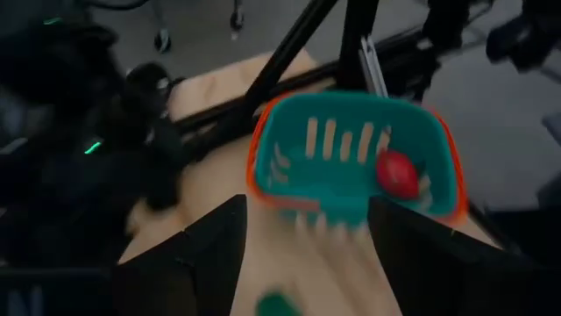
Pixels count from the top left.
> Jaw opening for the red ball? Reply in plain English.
For the red ball, the width is 4.9 centimetres.
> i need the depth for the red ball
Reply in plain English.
The camera is separated from the red ball by 35.8 centimetres.
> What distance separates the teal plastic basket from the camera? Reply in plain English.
The teal plastic basket lies at roughly 41.7 centimetres from the camera.
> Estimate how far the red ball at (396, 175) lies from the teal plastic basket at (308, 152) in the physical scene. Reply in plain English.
Measured point to point, the teal plastic basket at (308, 152) and the red ball at (396, 175) are 12.5 centimetres apart.
